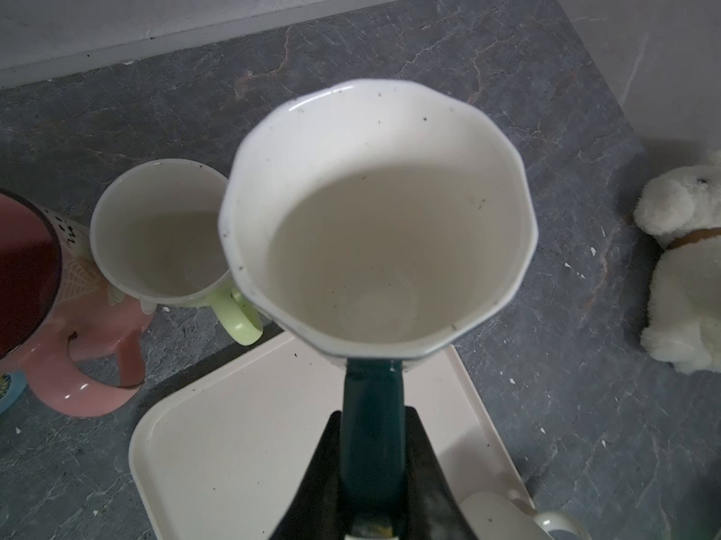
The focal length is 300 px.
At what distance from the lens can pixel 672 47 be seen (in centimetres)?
39.1

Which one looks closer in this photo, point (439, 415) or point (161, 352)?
point (161, 352)

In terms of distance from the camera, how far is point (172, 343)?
264 mm

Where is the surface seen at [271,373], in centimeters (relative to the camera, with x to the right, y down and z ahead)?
(-7.7, 8.4, 27.1)

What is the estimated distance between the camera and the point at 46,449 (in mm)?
238

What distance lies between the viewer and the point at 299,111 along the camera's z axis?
90 mm

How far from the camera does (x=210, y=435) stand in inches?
10.07

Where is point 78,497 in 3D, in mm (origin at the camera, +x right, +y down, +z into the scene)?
(-204, 155, 237)

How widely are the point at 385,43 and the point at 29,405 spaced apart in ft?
1.515

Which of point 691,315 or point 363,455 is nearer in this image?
point 363,455

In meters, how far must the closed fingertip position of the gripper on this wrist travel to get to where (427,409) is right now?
0.220

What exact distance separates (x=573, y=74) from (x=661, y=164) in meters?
0.182

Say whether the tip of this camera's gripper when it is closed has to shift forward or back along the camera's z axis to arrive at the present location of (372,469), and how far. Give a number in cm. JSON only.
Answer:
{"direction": "back", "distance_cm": 2.9}

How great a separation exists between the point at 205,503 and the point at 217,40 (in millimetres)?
404

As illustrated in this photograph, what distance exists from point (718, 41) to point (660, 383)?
413mm

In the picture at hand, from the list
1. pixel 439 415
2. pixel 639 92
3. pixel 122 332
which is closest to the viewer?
pixel 122 332

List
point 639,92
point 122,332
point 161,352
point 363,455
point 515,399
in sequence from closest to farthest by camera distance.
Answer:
point 363,455
point 122,332
point 161,352
point 515,399
point 639,92

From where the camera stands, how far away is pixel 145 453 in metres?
0.245

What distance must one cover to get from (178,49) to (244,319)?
0.937 ft

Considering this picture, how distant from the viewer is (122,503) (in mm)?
241

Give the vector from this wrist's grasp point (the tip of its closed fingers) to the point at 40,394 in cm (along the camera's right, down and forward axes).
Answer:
(-15.4, 0.8, 5.5)

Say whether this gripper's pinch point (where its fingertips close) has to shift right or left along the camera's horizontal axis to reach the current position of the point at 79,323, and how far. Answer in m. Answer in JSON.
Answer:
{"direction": "left", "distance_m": 0.156}

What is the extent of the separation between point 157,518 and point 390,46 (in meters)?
0.480

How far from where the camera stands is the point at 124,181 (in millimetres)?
180

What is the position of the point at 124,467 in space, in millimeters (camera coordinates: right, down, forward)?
(-178, 140, 245)

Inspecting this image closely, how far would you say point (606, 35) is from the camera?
0.445m
